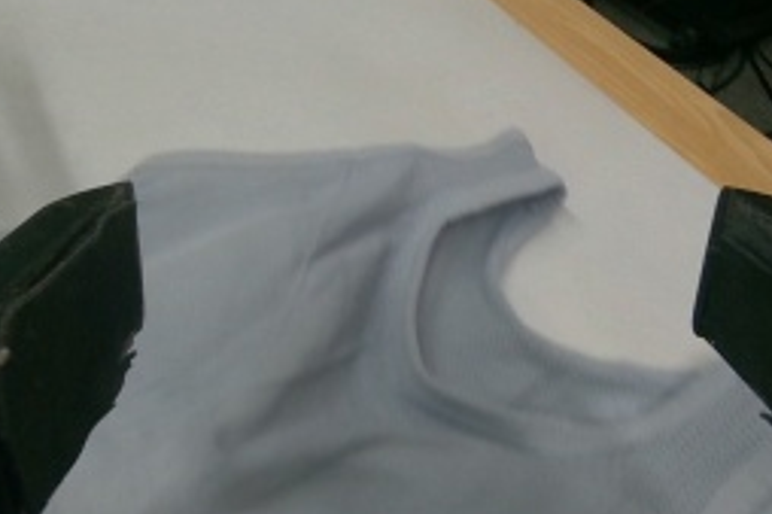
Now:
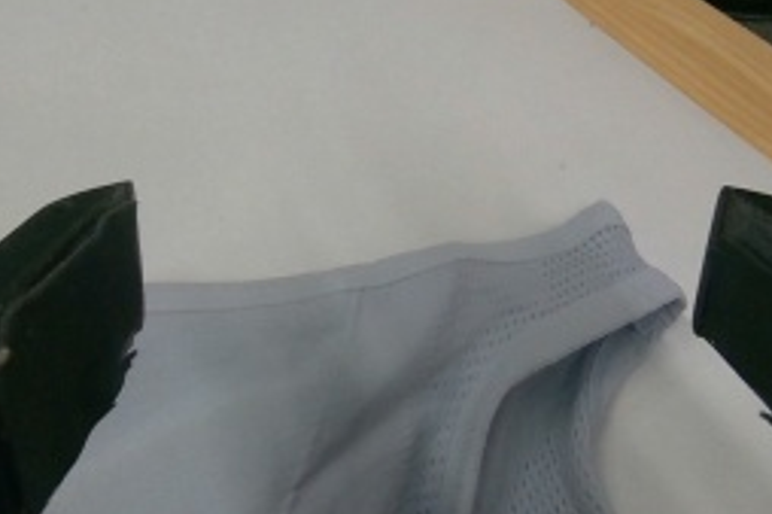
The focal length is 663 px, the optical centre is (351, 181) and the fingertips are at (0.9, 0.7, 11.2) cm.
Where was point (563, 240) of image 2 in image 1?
[485, 151]
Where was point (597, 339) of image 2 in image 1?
[502, 203]
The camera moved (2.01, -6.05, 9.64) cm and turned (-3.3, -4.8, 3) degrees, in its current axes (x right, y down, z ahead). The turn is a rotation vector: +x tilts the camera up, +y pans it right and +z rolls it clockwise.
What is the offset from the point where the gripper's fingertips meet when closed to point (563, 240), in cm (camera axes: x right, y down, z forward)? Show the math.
Match in image 1: (485, 151)
Lens distortion: small
Without the rotation = (485, 151) rotated by (3.3, 4.8, -3) degrees = (542, 103)
Parallax in y = 103 - 240 = -137 px
Pixels from centre = 103 - 181 = -78 px
Depth = (focal length * move down - pixels from centre * move ahead) / parallax = (663 * (-6.05) - (-78) * 9.64) / (-137) = (-4011.15 - (-751.92)) / (-137) = -3259.23 / (-137) = 23.8 cm
Right of the camera = (x - centre x) * depth / focal length = (563 - 351) * 23.8 / 663 = 7.6 cm
Down from the camera = (y - centre y) * depth / focal length = (240 - 181) * 23.8 / 663 = 2.1 cm
Offset = (right, down, depth) - fingertips = (7.6, 2.1, 23.8) - (0.9, 0.7, 11.2) = (6.7, 1.4, 12.6) cm
Between the fingers? no
